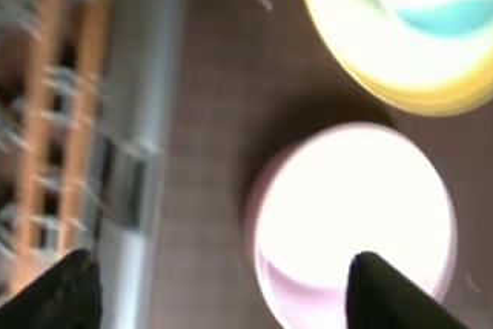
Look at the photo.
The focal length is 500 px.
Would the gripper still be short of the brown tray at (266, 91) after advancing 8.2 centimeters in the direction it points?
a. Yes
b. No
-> a.
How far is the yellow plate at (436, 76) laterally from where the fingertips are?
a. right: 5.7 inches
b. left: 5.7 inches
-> a.
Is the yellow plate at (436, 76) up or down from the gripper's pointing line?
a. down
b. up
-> a.
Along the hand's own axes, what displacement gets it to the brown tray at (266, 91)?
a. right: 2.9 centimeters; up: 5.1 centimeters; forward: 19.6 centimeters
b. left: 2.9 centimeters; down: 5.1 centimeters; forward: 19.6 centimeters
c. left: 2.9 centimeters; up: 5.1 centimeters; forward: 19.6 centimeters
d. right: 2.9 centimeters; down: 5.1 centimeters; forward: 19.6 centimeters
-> d.
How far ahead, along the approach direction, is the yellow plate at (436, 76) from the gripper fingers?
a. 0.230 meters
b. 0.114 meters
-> a.
